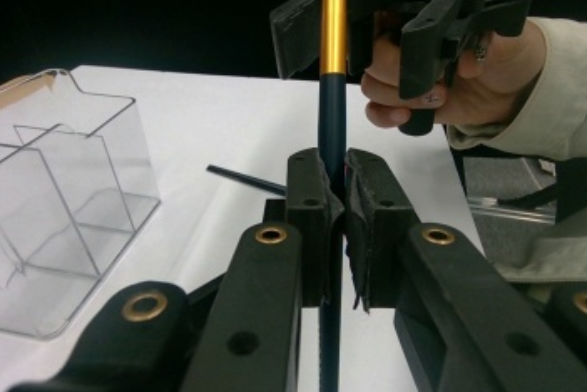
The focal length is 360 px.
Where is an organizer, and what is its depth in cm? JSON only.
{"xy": [57, 198], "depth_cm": 18.4}
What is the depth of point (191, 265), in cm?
24.2
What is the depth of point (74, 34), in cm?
99.3
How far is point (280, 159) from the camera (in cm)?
34.5
